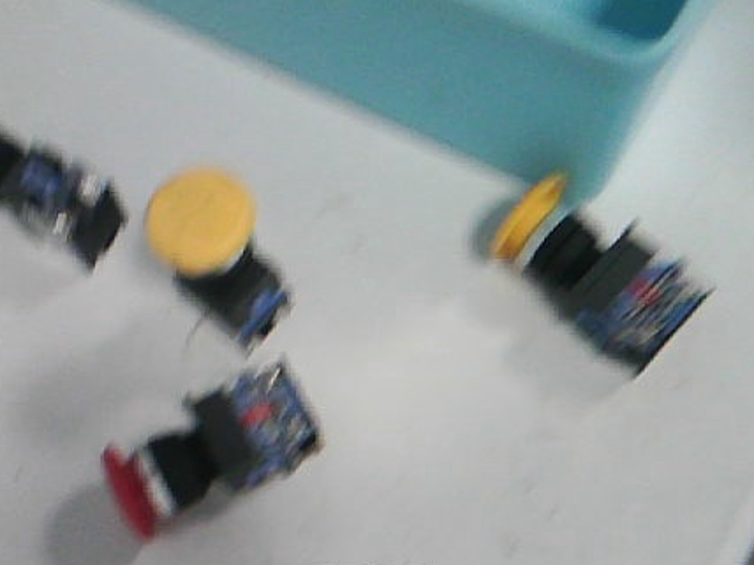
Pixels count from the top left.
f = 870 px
- Range to the yellow button at (201, 212)?
- 311 mm
- How broad is the yellow button at (201, 212)?
- 38 mm
